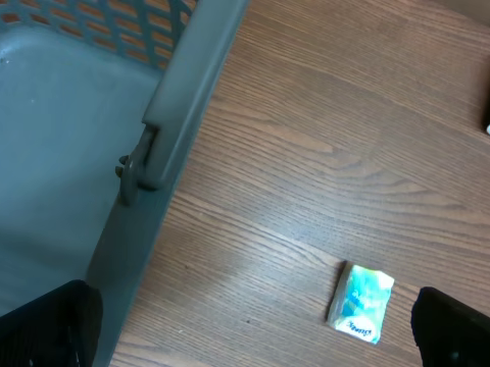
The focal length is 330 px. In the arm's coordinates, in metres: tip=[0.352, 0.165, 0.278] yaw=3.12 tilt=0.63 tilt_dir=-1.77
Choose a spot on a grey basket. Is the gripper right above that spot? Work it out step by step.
Grey basket: at (53, 70)
Spot straight below the gripper: (220, 254)
Offset right in the picture ≈ -0.196 m
Offset up in the picture ≈ 0.206 m
Picture right, in the arm's axes = (cos(yaw), sin(yaw)) = (cos(3.12), sin(3.12)) = (-1.000, 0.022)
Picture up, in the arm's axes = (-sin(yaw), cos(yaw)) = (-0.022, -1.000)
Move = offset right × picture right + offset up × picture up = -0.196 × (-1.000, 0.022) + 0.206 × (-0.022, -1.000) = (0.191, -0.210) m
Goal = tip + move = (0.352, 0.165) + (0.191, -0.210) = (0.543, -0.045) m
Length of the move = √(0.191² + (-0.210)²) = 0.284 m
Lined up (within 0.02 m)? 0.284 ≥ 0.02, so no
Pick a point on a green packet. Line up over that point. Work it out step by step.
Green packet: at (361, 296)
Spot straight below the gripper: (220, 254)
Offset right in the picture ≈ 0.151 m
Offset up in the picture ≈ -0.042 m
Picture right, in the arm's axes = (cos(yaw), sin(yaw)) = (cos(3.12), sin(3.12)) = (-1.000, 0.022)
Picture up, in the arm's axes = (-sin(yaw), cos(yaw)) = (-0.022, -1.000)
Move = offset right × picture right + offset up × picture up = 0.151 × (-1.000, 0.022) + (-0.042) × (-0.022, -1.000) = (-0.150, 0.045) m
Goal = tip + move = (0.352, 0.165) + (-0.150, 0.045) = (0.202, 0.210) m
Length of the move = √((-0.150)² + 0.045²) = 0.157 m
Lined up to begin with (within 0.02 m)? 0.157 ≥ 0.02, so no
